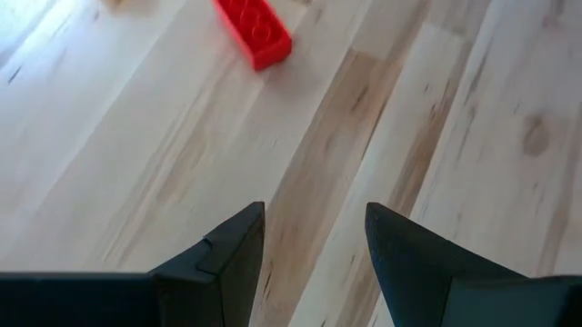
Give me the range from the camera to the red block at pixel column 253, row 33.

204 millimeters

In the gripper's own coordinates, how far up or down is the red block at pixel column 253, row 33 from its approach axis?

73 millimeters up

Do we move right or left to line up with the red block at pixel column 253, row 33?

left

